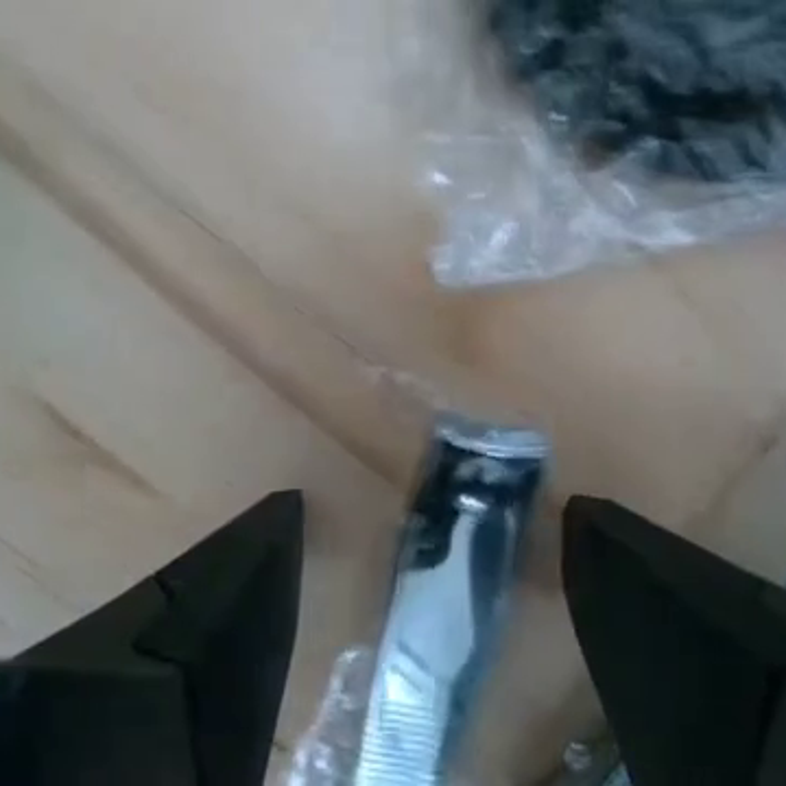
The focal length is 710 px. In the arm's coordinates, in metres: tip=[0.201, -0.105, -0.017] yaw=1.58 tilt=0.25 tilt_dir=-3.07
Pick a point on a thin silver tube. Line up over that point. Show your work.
Thin silver tube: pixel (463, 544)
Where the gripper would land: (432, 516)
Gap right in the image: about 0.005 m
Gap up in the image: about -0.003 m
Image right, in the arm's axes = (cos(yaw), sin(yaw)) = (cos(1.58), sin(1.58)) = (-0.009, 1.000)
Image up, in the arm's axes = (-sin(yaw), cos(yaw)) = (-1.000, -0.009)
Move = gap right * image right + gap up * image up = 0.005 * (-0.009, 1.000) + (-0.003) * (-1.000, -0.009) = (0.003, 0.005) m
Goal = tip + move = (0.201, -0.105) + (0.003, 0.005) = (0.204, -0.100) m
Length of the move = sqrt(0.003^2 + 0.005^2) = 0.006 m
Lined up before the move (within 0.02 m)? 0.006 < 0.02, so yes
